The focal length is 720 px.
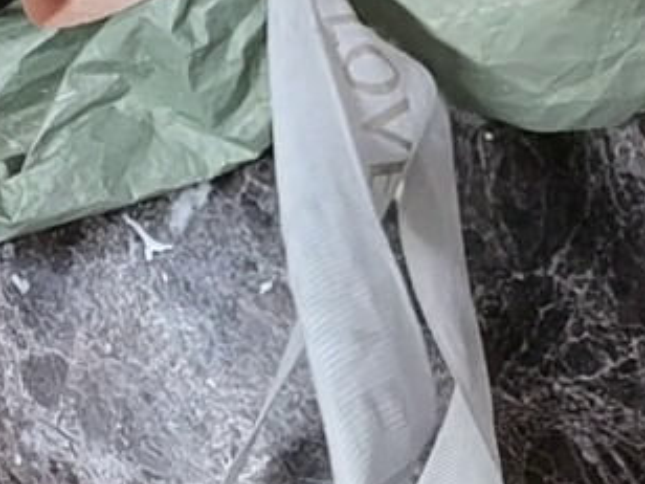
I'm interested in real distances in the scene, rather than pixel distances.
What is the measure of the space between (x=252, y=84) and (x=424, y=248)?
0.056m

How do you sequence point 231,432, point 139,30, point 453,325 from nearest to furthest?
point 453,325 → point 139,30 → point 231,432

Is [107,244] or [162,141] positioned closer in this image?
[162,141]

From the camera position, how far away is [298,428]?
16.5 cm

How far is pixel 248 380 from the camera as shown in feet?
0.559

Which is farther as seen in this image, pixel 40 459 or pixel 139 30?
pixel 40 459

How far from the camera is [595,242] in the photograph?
14.9 centimetres

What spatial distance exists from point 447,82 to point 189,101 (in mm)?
56

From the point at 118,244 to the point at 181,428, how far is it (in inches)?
2.04

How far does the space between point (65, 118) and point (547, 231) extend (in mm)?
113

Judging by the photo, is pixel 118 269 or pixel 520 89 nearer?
pixel 520 89

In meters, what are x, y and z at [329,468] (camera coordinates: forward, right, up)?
(0.161, 0.001, -0.052)

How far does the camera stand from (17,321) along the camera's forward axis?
196 millimetres

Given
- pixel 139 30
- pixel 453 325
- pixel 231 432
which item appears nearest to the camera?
pixel 453 325

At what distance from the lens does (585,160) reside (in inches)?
6.00

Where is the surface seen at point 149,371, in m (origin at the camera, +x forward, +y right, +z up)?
(0.180, -0.044, -0.034)

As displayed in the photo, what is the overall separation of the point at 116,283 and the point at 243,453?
57mm

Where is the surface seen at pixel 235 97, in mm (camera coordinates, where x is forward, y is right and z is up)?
(152, -19, 31)

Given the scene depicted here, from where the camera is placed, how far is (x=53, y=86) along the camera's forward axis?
167 mm

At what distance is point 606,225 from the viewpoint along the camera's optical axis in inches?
5.85

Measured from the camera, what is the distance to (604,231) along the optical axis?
14.9 cm

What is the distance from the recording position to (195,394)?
174mm

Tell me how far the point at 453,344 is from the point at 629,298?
50 millimetres
